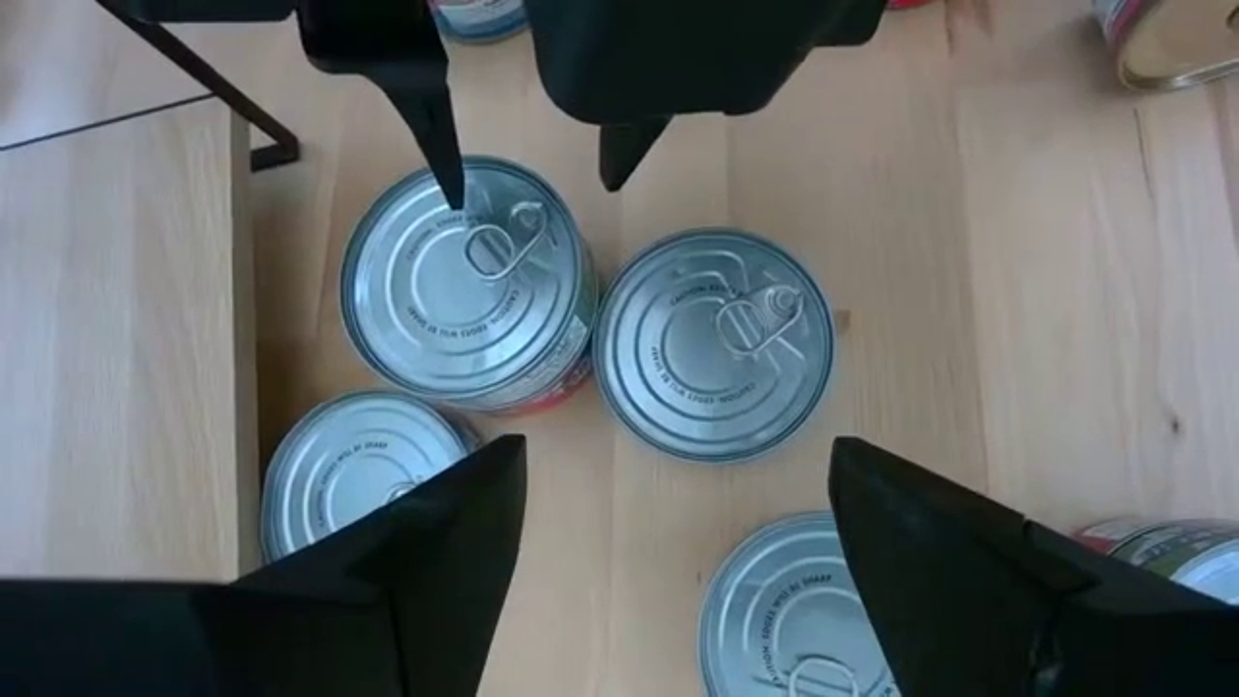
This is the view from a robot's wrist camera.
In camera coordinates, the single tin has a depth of 0.226 metres.
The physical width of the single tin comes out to 0.084 metres.
